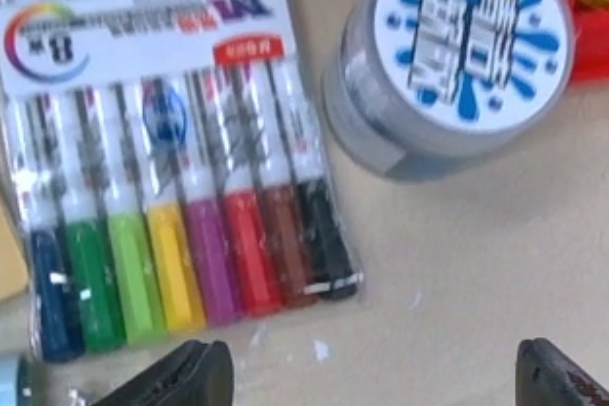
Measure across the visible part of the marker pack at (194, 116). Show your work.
Actual size ≈ 9.6 cm
Endpoints: (6, 146), (309, 98)
Apparent size = √((309 − 6)² + (146 − 98)²) = 307 px
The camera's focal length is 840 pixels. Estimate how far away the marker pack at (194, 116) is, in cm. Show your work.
Depth = focal length × actual size / apparent size = 840 × 9.6 / 307 = 26.3 cm
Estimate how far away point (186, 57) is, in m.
0.27
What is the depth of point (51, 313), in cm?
25.1
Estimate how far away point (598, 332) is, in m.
0.31
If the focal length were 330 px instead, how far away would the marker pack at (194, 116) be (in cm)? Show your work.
Depth = focal length × actual size / apparent size = 330 × 9.6 / 307 = 10.3 cm
